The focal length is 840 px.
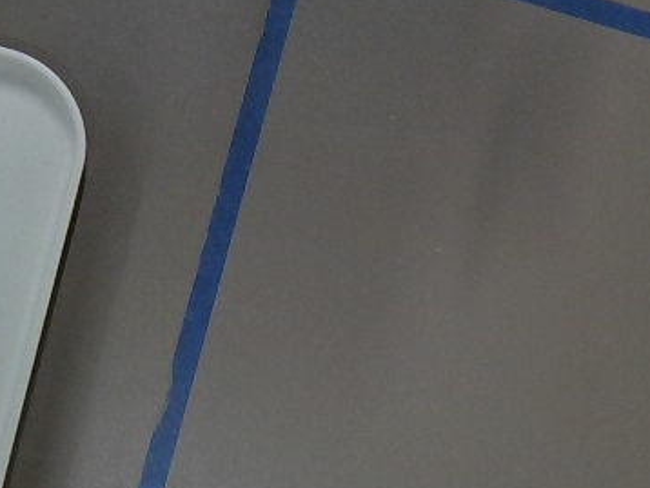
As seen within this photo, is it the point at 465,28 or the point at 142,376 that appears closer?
the point at 142,376

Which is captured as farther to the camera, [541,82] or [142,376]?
[541,82]

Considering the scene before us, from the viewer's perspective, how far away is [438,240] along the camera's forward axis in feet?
1.148

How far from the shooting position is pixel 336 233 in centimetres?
34.4

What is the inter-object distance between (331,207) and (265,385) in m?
0.077

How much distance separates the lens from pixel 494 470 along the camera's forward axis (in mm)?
351

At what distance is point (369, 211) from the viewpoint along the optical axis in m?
0.346

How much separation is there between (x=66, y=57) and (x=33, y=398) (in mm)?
136

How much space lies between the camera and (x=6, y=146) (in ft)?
1.058

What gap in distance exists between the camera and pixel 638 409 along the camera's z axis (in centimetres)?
36.0

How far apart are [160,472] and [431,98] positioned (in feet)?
0.618

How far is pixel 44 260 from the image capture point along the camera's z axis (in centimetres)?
32.4

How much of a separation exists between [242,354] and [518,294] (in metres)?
0.117

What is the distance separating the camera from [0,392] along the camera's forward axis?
320 mm

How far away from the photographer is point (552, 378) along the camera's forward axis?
0.355m

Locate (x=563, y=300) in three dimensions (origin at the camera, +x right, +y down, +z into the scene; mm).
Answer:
(100, 24, 357)

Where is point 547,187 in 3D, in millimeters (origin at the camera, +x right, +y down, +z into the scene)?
(92, -23, 357)

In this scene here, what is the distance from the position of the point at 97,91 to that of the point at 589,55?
20.3cm

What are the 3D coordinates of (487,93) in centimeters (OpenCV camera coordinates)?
(6.7, -6.2, 35.4)

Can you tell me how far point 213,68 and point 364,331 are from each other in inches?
4.85
